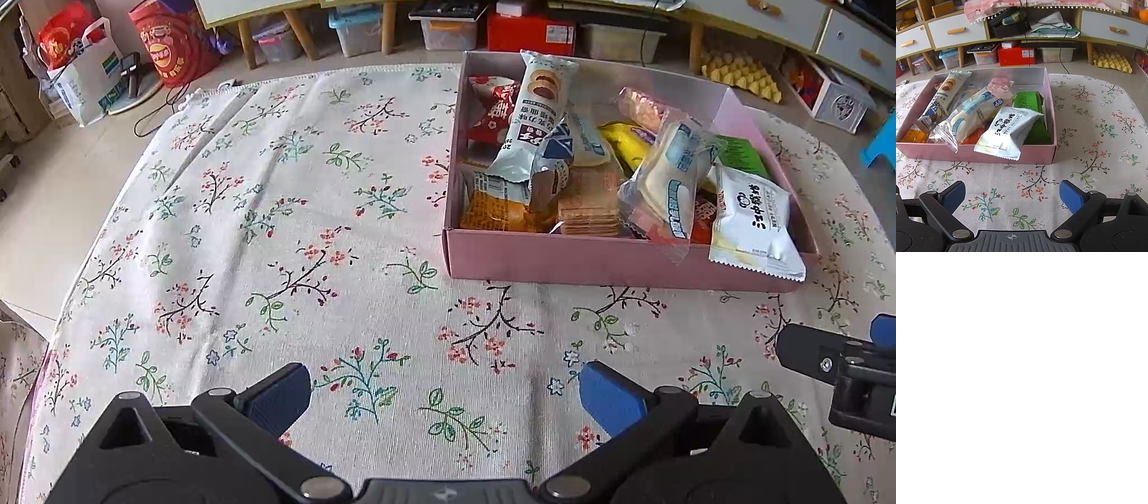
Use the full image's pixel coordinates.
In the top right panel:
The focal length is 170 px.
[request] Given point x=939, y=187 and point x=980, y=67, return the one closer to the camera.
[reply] point x=939, y=187
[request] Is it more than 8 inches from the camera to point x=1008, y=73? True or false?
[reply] true
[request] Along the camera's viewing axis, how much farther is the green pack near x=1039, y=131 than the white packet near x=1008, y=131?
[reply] 1.3 inches
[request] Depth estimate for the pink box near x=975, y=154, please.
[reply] 9.0 inches
